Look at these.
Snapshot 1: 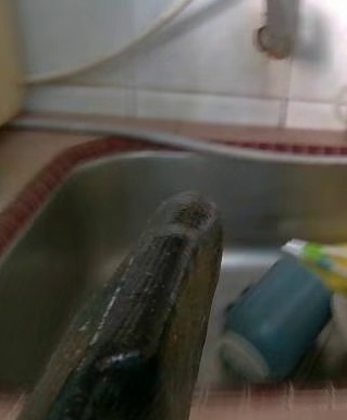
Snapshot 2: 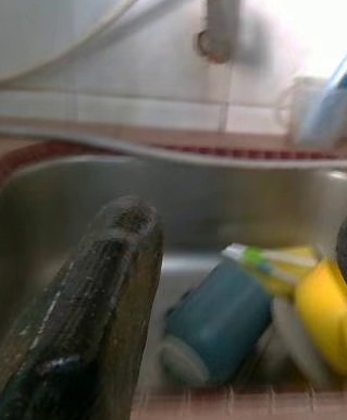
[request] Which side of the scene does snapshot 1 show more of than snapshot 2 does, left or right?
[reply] left
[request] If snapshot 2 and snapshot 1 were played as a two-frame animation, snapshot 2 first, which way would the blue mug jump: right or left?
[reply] right
